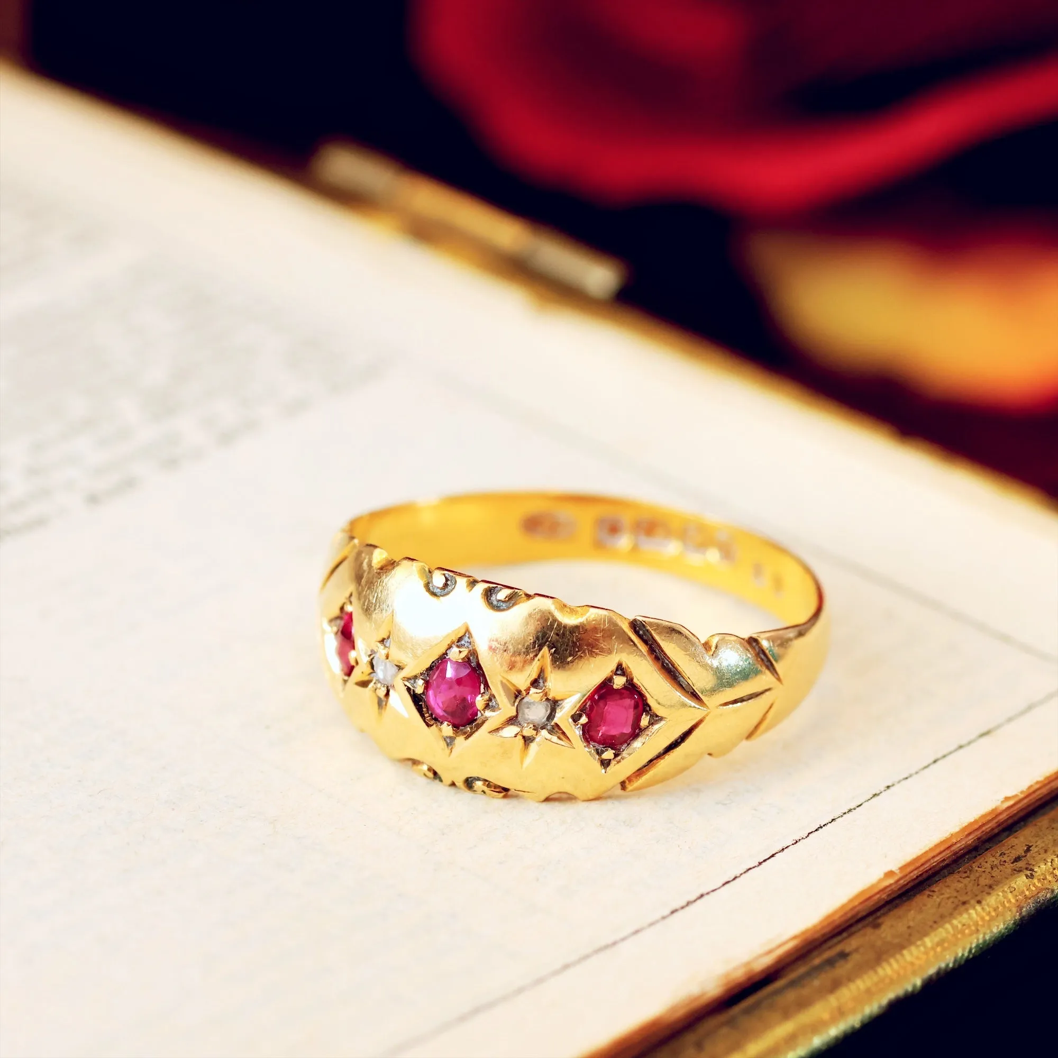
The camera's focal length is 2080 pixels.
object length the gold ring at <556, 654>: 0.8in
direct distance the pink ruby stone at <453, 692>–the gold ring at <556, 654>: 0.2in
